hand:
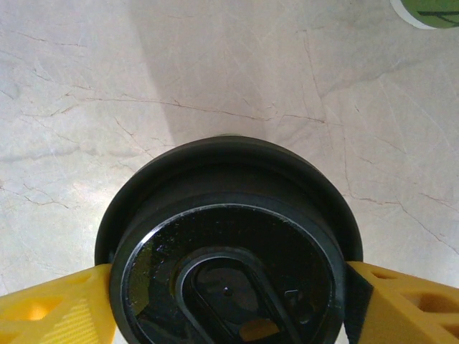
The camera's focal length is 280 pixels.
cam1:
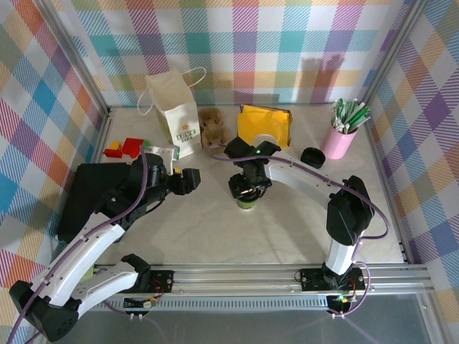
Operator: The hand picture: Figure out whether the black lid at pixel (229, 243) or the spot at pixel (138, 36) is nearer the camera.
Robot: Should be the black lid at pixel (229, 243).
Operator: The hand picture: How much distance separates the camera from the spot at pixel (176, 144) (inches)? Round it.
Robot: 8in, roughly.
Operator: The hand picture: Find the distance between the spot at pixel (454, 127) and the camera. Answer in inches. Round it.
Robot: 7in or so.
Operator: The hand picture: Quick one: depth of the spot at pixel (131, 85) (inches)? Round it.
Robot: It's roughly 7in from the lens.
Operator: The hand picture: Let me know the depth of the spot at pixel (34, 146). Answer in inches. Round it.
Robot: Roughly 8in.
